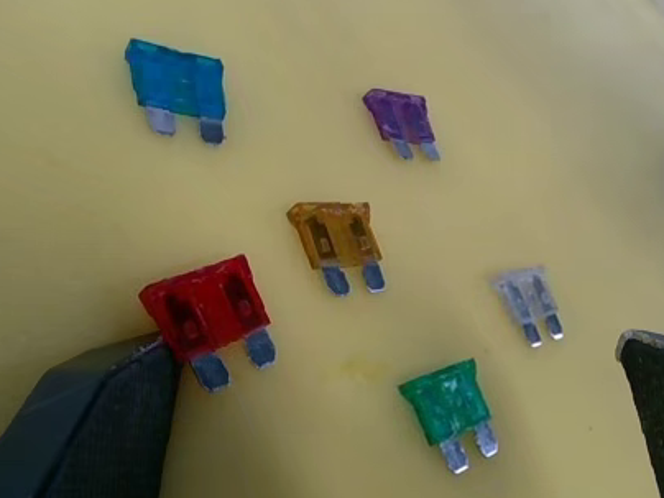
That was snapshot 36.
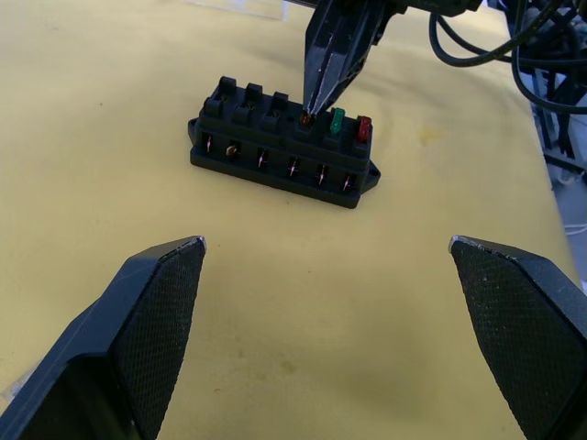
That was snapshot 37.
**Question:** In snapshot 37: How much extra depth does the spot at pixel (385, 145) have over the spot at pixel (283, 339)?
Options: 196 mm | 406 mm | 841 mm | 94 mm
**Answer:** 94 mm

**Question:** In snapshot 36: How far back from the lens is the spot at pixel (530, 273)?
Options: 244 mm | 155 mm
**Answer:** 155 mm

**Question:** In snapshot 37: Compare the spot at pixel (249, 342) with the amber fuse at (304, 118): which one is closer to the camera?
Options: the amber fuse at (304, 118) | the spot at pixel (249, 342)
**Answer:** the spot at pixel (249, 342)

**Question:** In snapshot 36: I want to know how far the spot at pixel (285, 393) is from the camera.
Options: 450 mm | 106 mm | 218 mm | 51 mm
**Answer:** 106 mm

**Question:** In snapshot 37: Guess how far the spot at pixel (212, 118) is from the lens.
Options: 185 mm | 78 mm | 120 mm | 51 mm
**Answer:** 185 mm

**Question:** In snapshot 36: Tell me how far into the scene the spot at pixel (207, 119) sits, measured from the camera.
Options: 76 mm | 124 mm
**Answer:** 124 mm

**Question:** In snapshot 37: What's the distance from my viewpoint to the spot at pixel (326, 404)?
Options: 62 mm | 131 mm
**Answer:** 131 mm

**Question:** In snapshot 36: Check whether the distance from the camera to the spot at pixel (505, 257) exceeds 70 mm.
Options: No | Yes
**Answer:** Yes

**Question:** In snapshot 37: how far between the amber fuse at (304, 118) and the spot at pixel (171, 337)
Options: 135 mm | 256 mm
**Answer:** 135 mm

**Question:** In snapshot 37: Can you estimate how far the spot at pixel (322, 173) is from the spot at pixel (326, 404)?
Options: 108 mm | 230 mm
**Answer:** 108 mm

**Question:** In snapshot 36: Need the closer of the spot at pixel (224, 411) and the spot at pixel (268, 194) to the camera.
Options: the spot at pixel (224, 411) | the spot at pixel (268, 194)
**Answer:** the spot at pixel (224, 411)

